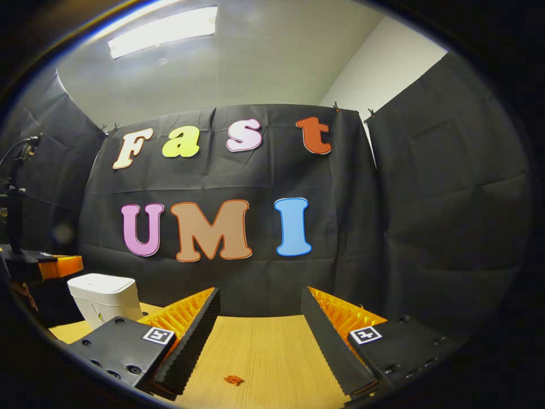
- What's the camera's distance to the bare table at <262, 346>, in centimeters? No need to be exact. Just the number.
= 47
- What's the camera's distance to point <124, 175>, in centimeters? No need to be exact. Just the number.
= 83
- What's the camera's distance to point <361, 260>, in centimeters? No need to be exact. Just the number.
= 81
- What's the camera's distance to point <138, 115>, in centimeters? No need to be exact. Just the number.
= 170
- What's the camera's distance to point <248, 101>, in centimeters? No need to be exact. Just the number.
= 206
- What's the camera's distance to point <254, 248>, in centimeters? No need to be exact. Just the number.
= 80
